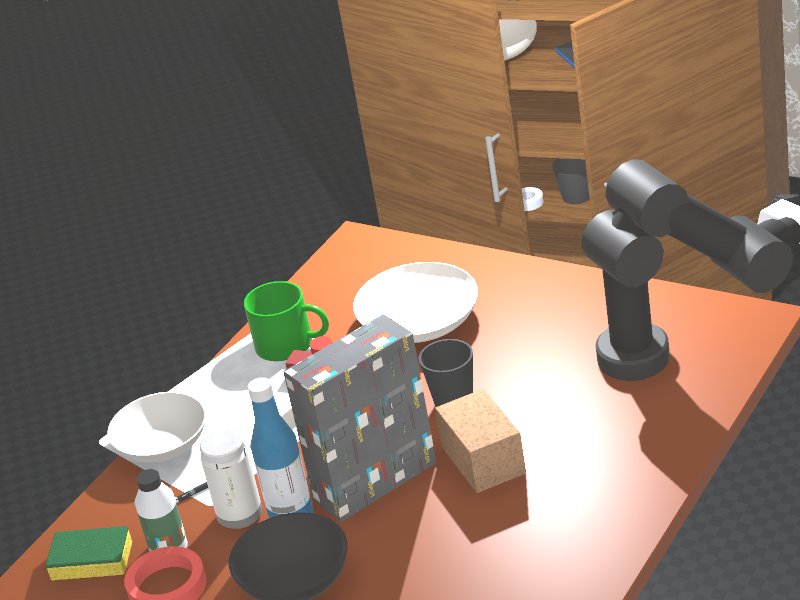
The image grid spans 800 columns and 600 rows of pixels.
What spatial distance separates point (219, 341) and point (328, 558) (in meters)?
1.70

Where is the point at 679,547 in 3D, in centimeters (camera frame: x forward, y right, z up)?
(334.8, 49.4, -43.7)

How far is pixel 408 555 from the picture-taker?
2.43 m

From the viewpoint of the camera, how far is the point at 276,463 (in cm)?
242.4

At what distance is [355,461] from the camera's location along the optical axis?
8.117 ft

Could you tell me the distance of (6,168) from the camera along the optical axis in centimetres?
486.1

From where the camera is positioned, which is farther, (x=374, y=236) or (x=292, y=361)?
(x=374, y=236)

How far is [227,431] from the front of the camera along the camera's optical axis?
248.8 cm

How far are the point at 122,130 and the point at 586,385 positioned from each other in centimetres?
253.9

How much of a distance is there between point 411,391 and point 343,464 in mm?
131

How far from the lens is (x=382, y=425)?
8.134 feet

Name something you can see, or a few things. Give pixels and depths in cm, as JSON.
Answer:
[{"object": "jar", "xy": [230, 479], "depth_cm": 246.9}, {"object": "bottle", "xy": [276, 455], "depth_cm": 241.7}]

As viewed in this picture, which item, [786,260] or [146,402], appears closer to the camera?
[786,260]

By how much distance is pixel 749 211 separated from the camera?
3745 mm

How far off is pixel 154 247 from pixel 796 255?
147.7 cm

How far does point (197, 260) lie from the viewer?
14.312 feet

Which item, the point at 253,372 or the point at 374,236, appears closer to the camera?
the point at 253,372

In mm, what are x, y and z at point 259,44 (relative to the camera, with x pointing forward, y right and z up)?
(5221, -387, 704)
